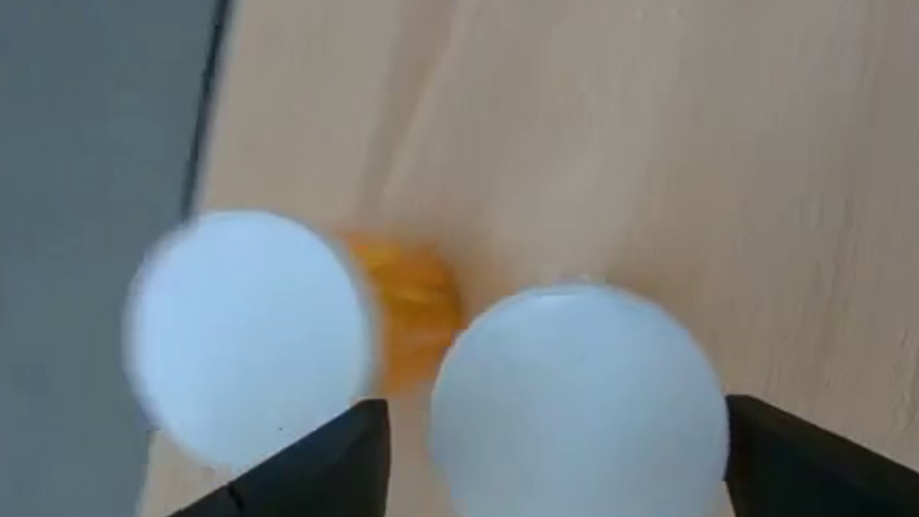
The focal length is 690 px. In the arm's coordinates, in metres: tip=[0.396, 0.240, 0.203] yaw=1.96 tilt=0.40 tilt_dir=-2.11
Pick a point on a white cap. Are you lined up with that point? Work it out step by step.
White cap: pixel (576, 412)
Spot straight below the gripper: (554, 431)
Gap right in the picture ≈ 0.005 m
Gap up in the picture ≈ 0.005 m
Picture right, in the arm's axes = (cos(yaw), sin(yaw)) = (cos(1.96), sin(1.96)) = (-0.379, 0.925)
Picture up, in the arm's axes = (-sin(yaw), cos(yaw)) = (-0.925, -0.379)
Move = gap right · picture right + gap up · picture up = 0.005 · (-0.379, 0.925) + 0.005 · (-0.925, -0.379) = (-0.007, 0.003) m
Target = tip + move = (0.396, 0.240) + (-0.007, 0.003) = (0.389, 0.243) m
Length of the move = √((-0.007)² + 0.003²) = 0.008 m
Lined up (within 0.02 m)? 0.008 < 0.02, so yes
